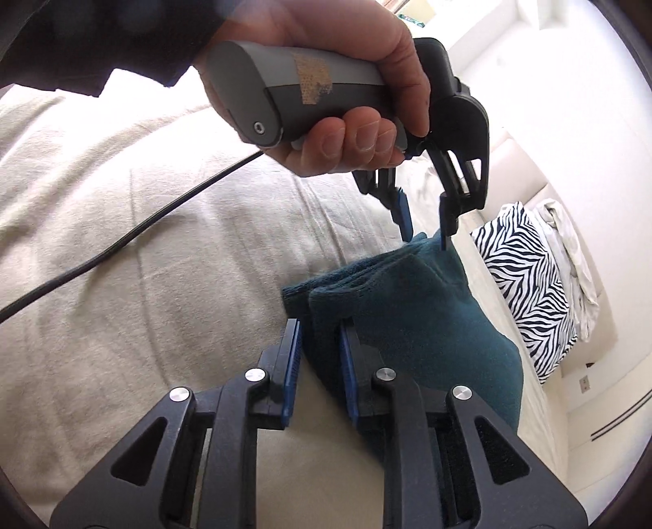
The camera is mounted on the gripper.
- Relative to the camera, is the surface at <410, 468> nearer than the surface at <135, 368>?
- Yes.
- How long would a straight line from the surface at <356, 374> to the surface at <290, 342> be?
- Roughly 32 mm.
- Estimate how far from the lens the surface at <346, 221> is.
- Roughly 225 mm.
- I want to know how far the surface at <346, 221> is from the surface at <249, 171>.
- Roughly 96 mm.
